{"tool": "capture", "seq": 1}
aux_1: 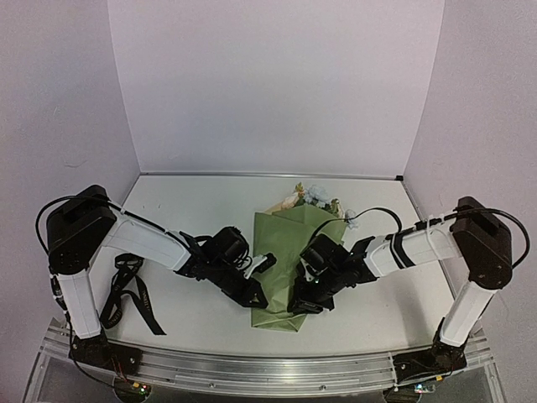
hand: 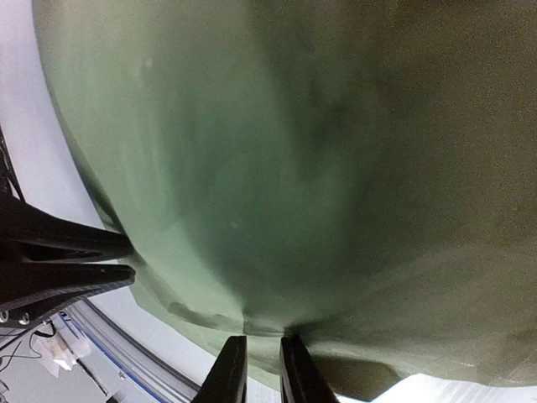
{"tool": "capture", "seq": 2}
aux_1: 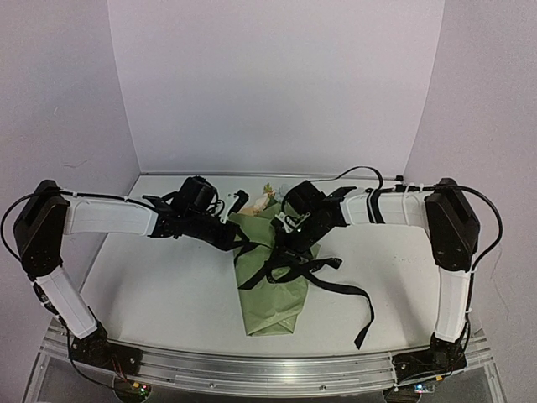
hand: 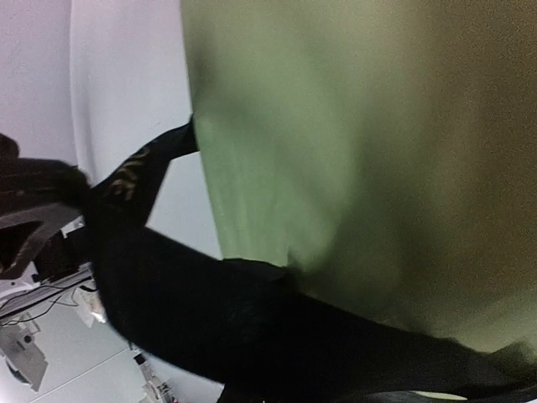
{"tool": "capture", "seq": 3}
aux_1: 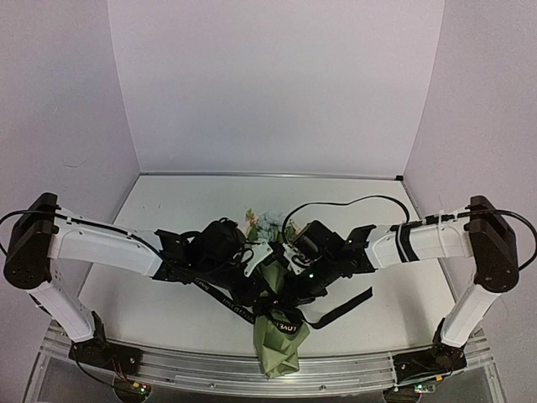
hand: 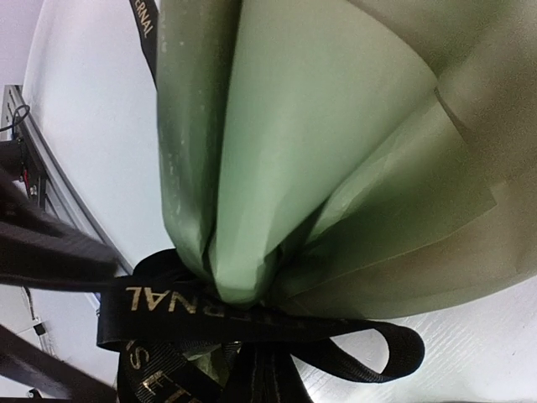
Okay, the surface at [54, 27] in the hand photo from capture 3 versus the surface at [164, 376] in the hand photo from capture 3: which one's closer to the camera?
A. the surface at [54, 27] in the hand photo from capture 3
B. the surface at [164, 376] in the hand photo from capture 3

B. the surface at [164, 376] in the hand photo from capture 3

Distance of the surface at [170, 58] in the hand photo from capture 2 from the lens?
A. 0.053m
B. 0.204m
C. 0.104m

B. 0.204m

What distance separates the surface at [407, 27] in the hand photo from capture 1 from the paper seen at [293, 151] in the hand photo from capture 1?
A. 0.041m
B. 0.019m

A. 0.041m

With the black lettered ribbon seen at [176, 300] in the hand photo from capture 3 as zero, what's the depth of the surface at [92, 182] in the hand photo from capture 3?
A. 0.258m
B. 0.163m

B. 0.163m

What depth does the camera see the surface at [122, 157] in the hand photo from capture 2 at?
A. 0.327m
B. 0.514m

A. 0.327m

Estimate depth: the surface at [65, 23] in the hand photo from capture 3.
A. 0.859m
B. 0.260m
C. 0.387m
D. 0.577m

B. 0.260m

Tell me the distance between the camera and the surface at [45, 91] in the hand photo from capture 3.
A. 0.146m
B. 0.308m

B. 0.308m

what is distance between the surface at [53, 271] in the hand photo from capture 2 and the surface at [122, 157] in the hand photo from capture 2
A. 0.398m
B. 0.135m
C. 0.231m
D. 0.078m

C. 0.231m

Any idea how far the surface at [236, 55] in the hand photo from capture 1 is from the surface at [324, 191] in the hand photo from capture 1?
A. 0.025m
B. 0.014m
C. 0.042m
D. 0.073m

C. 0.042m

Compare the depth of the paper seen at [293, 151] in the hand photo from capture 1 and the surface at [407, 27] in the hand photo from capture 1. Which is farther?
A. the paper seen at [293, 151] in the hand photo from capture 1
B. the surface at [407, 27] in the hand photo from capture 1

A. the paper seen at [293, 151] in the hand photo from capture 1

